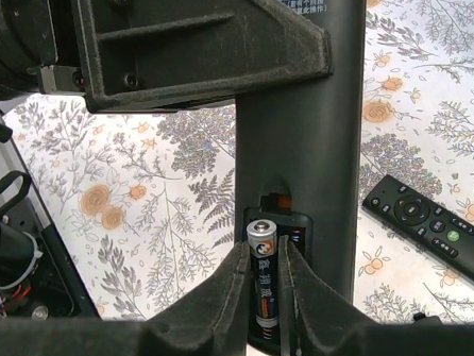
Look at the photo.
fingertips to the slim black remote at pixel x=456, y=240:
9.5 inches
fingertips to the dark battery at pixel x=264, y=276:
0.5 inches
